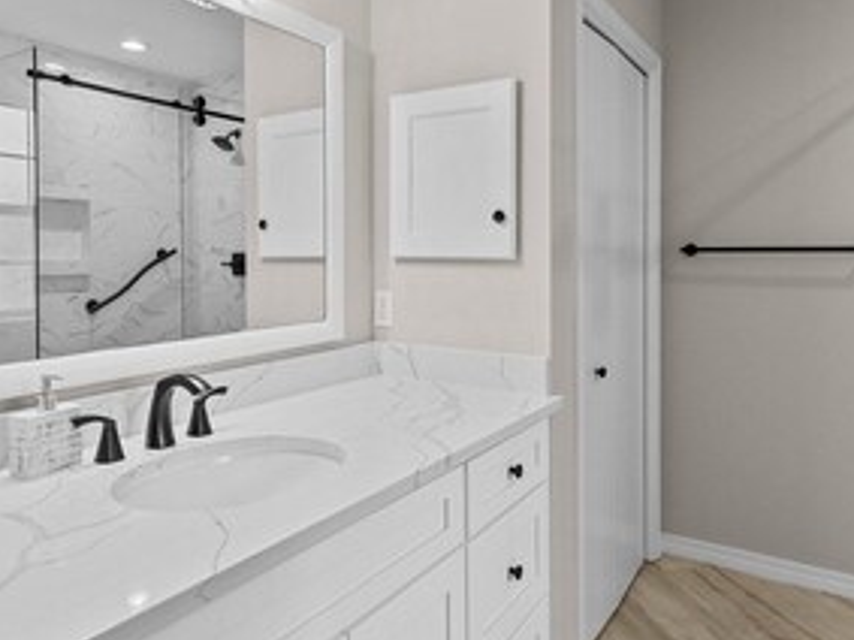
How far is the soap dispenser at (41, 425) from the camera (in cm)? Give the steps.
Edges: (43, 374), (43, 477)
Physical size ~ 17.4 cm
Size in pixels = 477 - 374 = 103 px
Focal length ~ 690 px
Depth = focal length * physical size / size in pixels = 690 * 17.4 / 103 = 116.6 cm
